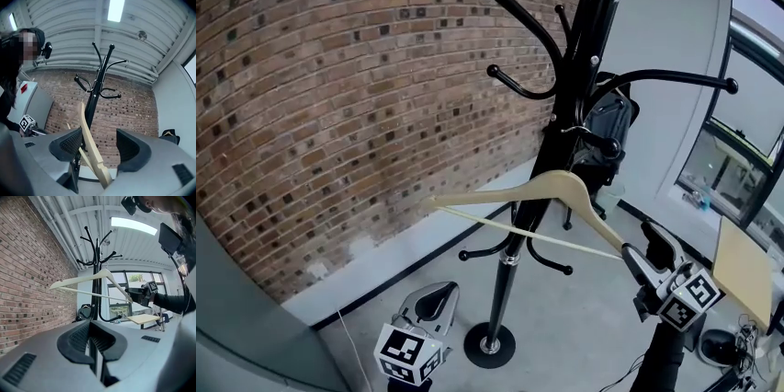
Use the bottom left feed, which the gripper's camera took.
<question>Guess how far point (x=66, y=261) is from the lens. [m] A rough figure will do. Just the number.</question>
<answer>1.3</answer>
<question>Could you work out the distance between point (x=132, y=286) and point (x=115, y=265), in m? A rough figure will do. Just the number.</question>
<answer>1.1</answer>
<question>How much distance separates the camera from point (x=135, y=260), in m? A rough figure will do. Just the number.</question>
<answer>2.1</answer>
<question>Give me the depth of point (x=124, y=303). [m] A rough figure will do. Just the number.</question>
<answer>2.3</answer>
